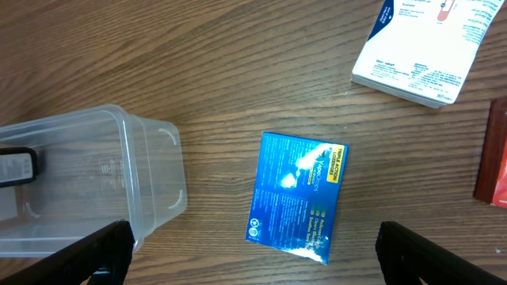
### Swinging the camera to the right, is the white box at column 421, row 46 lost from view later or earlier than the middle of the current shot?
later

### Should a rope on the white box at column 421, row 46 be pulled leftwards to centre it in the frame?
yes

